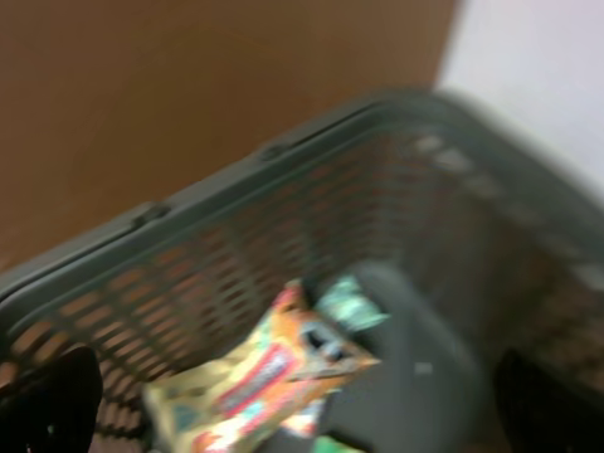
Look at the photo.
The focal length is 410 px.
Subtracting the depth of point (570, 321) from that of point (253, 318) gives 14.0 cm.
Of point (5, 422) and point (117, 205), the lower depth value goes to point (5, 422).
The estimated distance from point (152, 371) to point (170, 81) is 29.4 cm.
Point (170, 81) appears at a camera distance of 37.9 cm.
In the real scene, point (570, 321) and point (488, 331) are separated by 9.7 cm, point to point.
